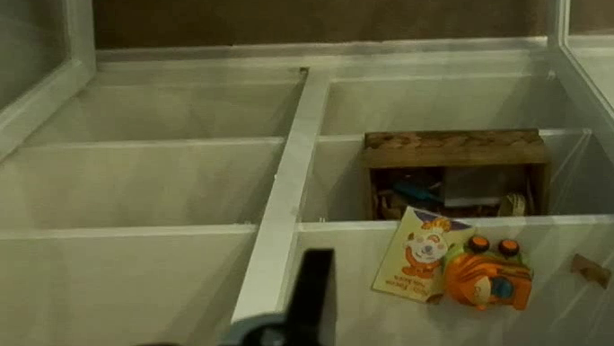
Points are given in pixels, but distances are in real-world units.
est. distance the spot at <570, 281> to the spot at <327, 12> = 80.6cm
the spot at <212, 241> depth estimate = 89.2cm
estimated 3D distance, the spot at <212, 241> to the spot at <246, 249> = 4.6cm
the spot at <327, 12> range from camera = 142.7cm
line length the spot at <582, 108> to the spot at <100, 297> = 81.7cm
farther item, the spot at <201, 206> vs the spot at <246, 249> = the spot at <201, 206>
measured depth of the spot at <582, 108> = 109.0cm
